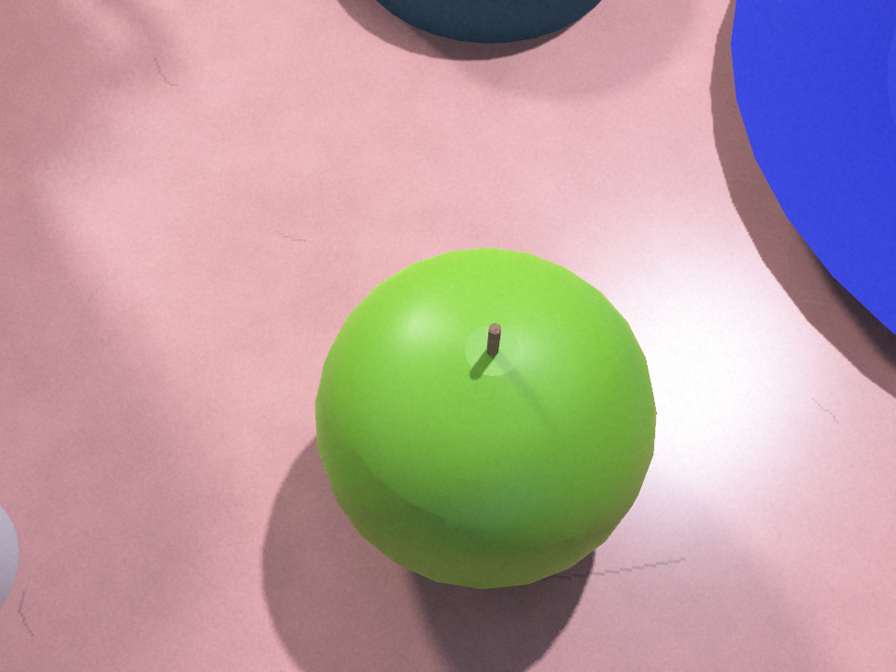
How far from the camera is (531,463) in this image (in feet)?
0.71

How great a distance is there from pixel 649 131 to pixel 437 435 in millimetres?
159

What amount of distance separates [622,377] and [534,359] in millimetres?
21

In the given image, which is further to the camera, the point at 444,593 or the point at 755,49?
the point at 755,49

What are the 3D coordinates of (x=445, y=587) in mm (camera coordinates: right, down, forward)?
(-1, 64, 273)

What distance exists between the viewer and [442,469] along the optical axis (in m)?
0.22

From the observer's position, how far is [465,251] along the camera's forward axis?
0.24 m

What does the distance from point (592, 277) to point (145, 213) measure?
134mm

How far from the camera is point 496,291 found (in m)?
0.23

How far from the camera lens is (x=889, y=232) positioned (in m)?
0.31

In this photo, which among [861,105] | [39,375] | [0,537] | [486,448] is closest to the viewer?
[486,448]

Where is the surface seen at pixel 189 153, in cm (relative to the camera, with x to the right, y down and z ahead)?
(-8.0, -5.6, 32.9)

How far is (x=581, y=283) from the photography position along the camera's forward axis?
0.24m

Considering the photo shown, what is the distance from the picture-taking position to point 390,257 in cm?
31.4

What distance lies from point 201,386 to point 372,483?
0.09 meters

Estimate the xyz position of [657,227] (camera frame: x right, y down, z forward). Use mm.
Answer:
(62, -32, 320)

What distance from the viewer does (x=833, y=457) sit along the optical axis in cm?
28.9

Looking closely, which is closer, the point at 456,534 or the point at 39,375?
the point at 456,534

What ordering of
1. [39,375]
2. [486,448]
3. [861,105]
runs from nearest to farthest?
[486,448] → [39,375] → [861,105]

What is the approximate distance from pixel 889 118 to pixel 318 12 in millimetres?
185

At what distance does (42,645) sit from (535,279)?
0.499 ft

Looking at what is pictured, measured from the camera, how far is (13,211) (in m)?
0.32
